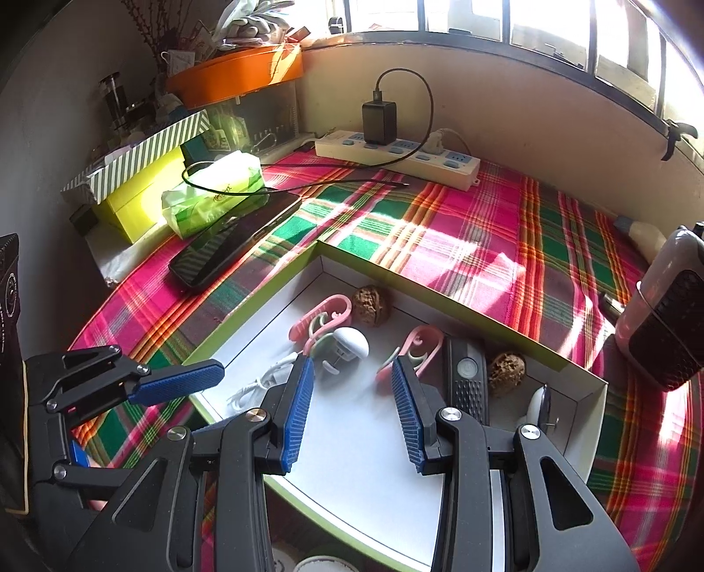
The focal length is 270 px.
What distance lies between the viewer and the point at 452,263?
0.230 m

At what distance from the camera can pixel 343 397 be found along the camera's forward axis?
6.41 inches

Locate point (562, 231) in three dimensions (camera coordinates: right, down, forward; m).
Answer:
(0.270, -0.081, 0.260)

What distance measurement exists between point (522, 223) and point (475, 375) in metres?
0.226

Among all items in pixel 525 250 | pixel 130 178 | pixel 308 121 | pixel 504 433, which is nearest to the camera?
pixel 504 433

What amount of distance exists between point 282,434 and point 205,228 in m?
0.296

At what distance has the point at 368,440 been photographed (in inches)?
5.68

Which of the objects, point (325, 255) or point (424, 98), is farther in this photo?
point (424, 98)

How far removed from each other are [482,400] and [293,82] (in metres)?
0.574

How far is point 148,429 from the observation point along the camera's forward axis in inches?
5.82

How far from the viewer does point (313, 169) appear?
37.6cm

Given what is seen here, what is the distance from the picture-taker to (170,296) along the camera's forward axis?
0.233 meters

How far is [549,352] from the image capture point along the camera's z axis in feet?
0.437

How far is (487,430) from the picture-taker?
0.071 metres

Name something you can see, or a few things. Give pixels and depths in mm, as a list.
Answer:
- black remote (468, 383): 138 mm

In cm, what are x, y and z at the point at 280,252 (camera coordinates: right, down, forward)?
(-6.7, -4.1, 25.4)

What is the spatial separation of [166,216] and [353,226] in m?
0.236

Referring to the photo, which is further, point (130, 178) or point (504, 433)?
point (130, 178)
